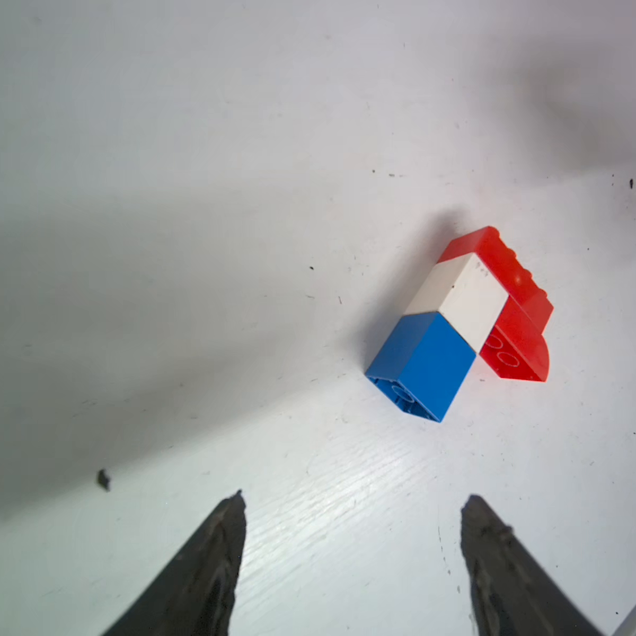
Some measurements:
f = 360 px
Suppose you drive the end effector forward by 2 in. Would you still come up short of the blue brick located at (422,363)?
yes
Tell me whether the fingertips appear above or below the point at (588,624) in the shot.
above
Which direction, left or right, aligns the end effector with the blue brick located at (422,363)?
right
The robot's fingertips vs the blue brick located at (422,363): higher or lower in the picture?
lower
